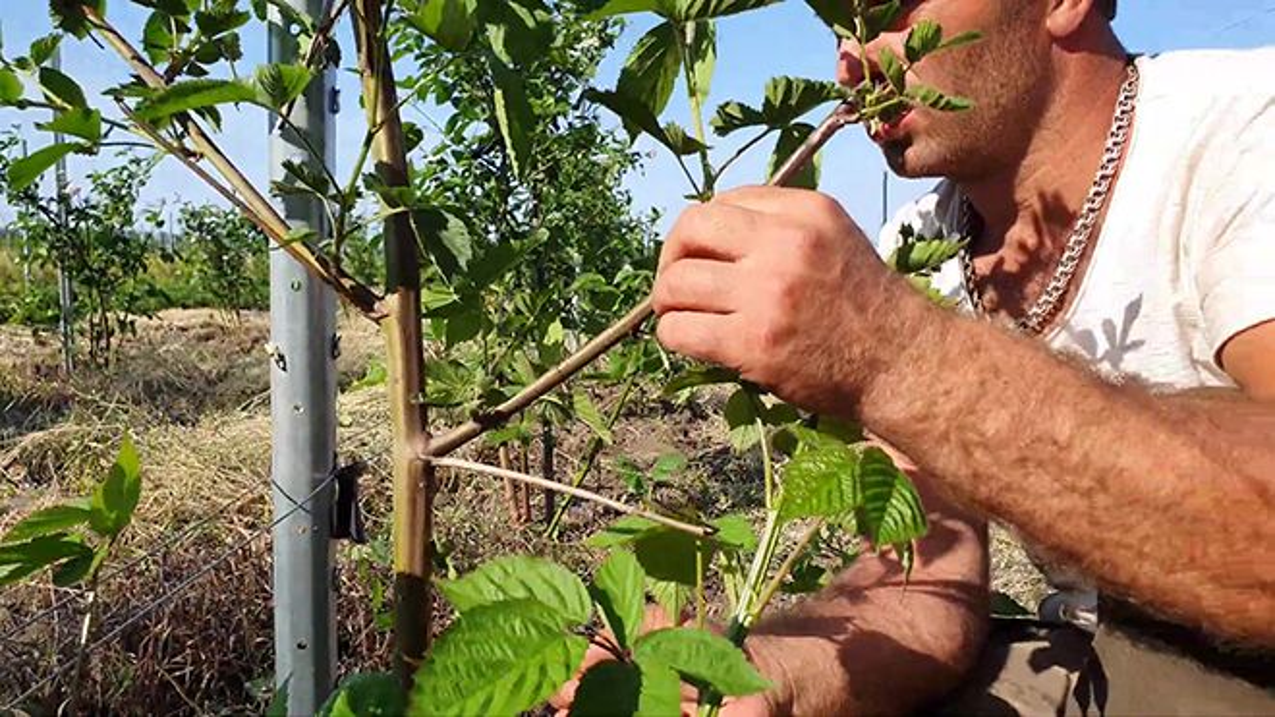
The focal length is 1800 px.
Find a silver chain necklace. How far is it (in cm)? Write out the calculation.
Location: (1078, 229)
Edges: (980, 315), (1136, 66)
Size in pixels = √((1136 - 980)² + (315 - 66)²) = 294 px
Physical size ≈ 18.5 cm
Distance from the camera = focal length × physical size / size in pixels = 1800 × 18.5 / 294 = 113.3 cm
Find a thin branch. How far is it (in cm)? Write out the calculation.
Location: (626, 319)
Edges: (425, 455), (858, 114)
Size in pixels = √((858 - 425)² + (455 - 114)²) = 551 px
Physical size ≈ 22.9 cm
Distance from the camera = focal length × physical size / size in pixels = 1800 × 22.9 / 551 = 74.8 cm
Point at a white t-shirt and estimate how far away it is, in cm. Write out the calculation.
Location: (1169, 227)
Edges: (1088, 362), (1274, 49)
Size in pixels = √((1274 - 1088)² + (362 - 49)²) = 364 px
Physical size ≈ 21.7 cm
Distance from the camera = focal length × physical size / size in pixels = 1800 × 21.7 / 364 = 107.3 cm
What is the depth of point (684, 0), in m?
0.726
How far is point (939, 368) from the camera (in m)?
0.826
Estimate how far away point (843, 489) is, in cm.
71.9
